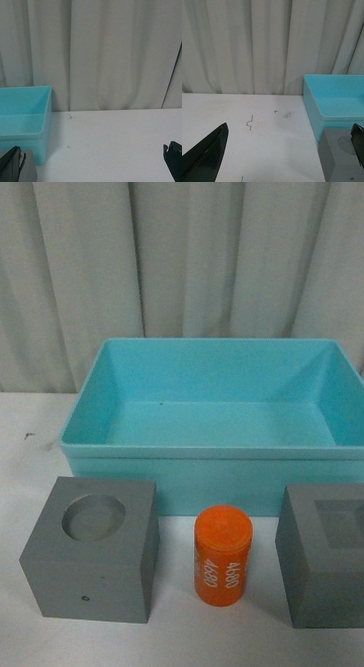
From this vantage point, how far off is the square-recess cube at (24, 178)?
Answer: 11.9 in.
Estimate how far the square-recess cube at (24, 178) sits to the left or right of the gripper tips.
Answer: 3.5 in to the left.
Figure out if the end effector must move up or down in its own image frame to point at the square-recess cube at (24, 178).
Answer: Down.
